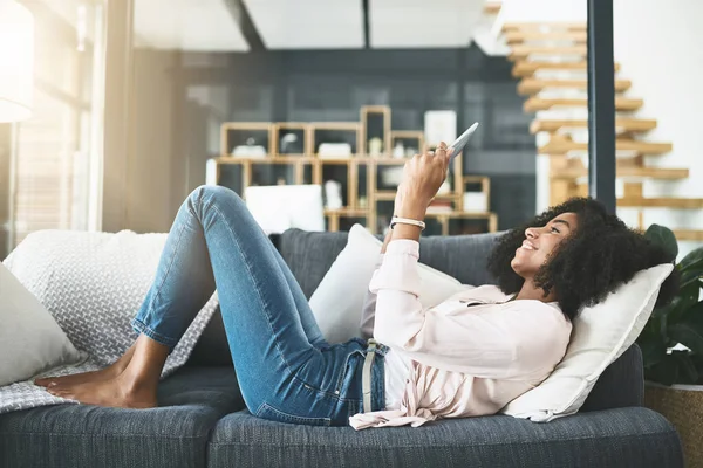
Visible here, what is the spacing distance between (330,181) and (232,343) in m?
2.67

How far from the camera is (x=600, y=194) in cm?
264

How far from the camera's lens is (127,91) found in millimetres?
3123

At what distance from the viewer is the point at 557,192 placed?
155 inches

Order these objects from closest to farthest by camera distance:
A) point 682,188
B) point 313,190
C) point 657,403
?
point 657,403 → point 313,190 → point 682,188

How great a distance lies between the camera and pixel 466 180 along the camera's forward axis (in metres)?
4.10

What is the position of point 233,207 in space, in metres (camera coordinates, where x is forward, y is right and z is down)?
(1.62, -0.27, -0.06)

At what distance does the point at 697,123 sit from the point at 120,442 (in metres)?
3.00

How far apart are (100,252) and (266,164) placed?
2089mm

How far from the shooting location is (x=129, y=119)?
10.4 feet

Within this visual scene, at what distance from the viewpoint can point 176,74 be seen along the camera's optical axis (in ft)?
13.0

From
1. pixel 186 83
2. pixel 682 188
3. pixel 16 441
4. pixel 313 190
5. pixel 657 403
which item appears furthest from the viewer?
pixel 186 83

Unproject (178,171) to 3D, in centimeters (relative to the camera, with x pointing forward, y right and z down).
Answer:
(390, -95, -35)

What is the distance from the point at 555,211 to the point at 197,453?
106 centimetres

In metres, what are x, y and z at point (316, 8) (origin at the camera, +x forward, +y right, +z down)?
(4.02, -0.20, -1.28)

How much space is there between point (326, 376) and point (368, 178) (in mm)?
2767

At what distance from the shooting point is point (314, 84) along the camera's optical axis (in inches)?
161

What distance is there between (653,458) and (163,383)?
3.93 feet

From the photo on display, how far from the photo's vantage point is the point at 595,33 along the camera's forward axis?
8.77 feet

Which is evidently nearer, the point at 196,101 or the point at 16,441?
the point at 16,441

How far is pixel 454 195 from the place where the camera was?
4074 mm

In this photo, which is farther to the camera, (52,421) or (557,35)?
(557,35)

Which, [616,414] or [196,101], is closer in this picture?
[616,414]
